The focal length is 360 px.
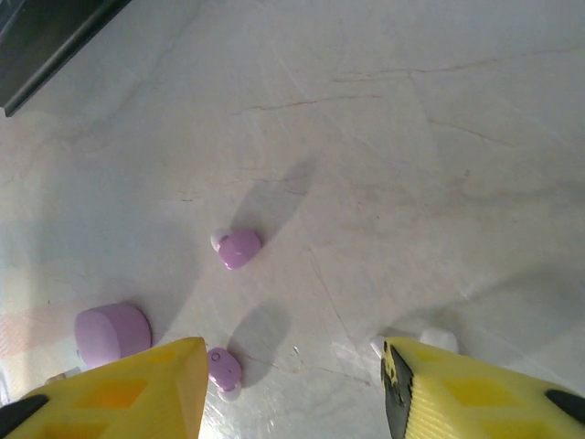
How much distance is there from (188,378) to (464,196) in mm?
96

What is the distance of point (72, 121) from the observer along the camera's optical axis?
26.1 cm

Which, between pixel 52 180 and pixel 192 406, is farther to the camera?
pixel 52 180

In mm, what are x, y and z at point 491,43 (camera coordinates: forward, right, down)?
(105, 60, -52)

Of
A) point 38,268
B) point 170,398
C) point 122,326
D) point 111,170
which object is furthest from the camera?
point 38,268

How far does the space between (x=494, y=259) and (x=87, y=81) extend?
26.3 cm

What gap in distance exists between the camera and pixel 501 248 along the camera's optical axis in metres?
0.110

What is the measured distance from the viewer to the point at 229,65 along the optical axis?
16.6cm

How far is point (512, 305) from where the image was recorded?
0.360 ft

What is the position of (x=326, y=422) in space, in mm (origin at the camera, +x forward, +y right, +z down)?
(157, 17, 88)

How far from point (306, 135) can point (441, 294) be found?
78 millimetres

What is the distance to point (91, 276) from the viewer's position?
0.271m

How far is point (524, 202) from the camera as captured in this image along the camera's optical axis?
105 millimetres

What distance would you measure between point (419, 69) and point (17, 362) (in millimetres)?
493

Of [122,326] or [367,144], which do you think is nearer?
[367,144]

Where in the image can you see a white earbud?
[438,341]

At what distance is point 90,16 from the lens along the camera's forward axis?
21.6cm

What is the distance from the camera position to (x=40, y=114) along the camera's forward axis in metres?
0.291
